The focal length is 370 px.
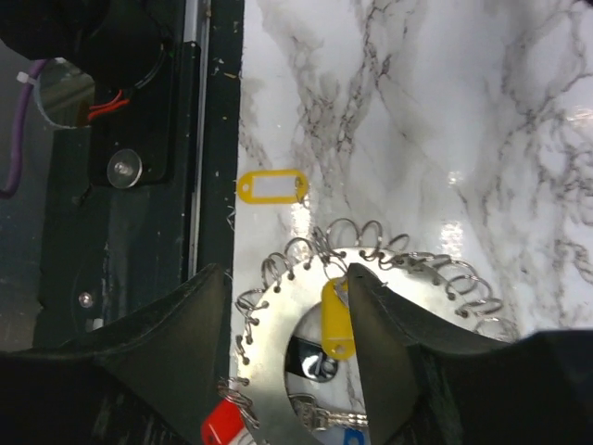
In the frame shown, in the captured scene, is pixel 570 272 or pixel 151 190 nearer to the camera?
pixel 570 272

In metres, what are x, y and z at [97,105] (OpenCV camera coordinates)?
(-0.157, -0.093, 0.281)

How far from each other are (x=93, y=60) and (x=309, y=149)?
0.504ft

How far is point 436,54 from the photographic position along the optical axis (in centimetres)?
22.7

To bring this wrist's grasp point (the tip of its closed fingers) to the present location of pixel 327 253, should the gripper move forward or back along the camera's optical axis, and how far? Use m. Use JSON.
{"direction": "forward", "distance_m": 0.078}

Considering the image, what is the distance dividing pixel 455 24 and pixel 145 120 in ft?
0.73

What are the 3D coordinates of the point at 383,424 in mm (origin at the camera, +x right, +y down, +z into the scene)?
(21, 49, 89)

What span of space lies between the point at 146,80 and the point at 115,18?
5.0 centimetres

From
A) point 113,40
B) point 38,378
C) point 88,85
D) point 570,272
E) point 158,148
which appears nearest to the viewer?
point 38,378

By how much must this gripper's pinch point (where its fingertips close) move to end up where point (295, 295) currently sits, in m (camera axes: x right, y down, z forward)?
(0.004, 0.023, 0.070)

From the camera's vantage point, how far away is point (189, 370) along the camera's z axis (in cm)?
10.1

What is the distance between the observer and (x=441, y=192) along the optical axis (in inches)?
8.49

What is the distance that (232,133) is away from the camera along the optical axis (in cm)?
27.6

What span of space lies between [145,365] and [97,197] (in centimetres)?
24.2

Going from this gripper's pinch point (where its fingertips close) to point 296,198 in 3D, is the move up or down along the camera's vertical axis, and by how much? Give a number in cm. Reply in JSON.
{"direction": "up", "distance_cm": 3.6}

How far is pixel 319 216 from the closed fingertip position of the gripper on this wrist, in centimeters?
9.0

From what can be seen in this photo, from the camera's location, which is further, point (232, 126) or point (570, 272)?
point (232, 126)

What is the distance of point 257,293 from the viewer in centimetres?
23.7

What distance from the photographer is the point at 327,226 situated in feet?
0.76

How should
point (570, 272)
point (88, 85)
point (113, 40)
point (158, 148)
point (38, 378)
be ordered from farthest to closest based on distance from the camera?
point (88, 85), point (158, 148), point (113, 40), point (570, 272), point (38, 378)

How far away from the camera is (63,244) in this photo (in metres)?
0.28

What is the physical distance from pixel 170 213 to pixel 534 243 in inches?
9.14

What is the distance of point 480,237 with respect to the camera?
207 millimetres

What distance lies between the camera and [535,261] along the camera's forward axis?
0.20 metres

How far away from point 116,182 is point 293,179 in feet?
0.44

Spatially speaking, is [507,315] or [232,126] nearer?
[507,315]

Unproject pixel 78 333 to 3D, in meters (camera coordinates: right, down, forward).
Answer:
(-0.162, 0.080, 0.264)
